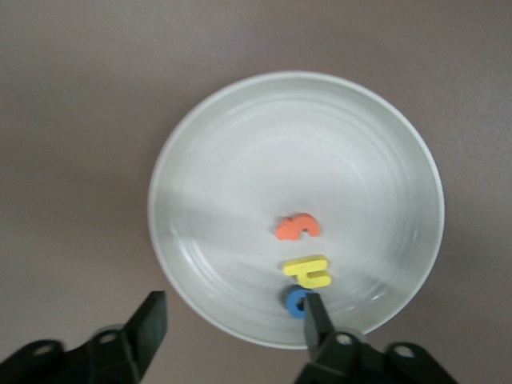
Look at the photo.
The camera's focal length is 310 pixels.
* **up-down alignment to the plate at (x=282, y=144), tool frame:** up by 8.7 cm
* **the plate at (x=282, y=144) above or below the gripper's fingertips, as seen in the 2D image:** above
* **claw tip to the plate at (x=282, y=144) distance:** 11.2 cm
